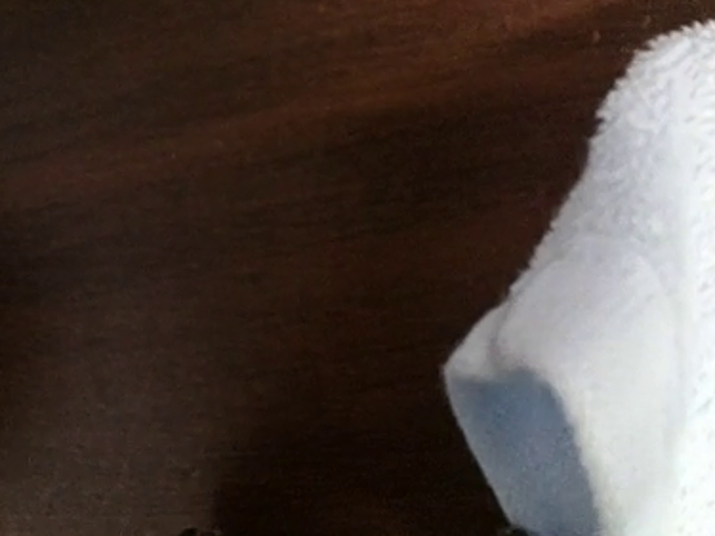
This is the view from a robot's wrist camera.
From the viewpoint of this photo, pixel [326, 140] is 8.6 cm away.
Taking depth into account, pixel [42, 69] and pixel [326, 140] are 4.6 cm apart.
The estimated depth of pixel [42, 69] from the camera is 8.7 cm.
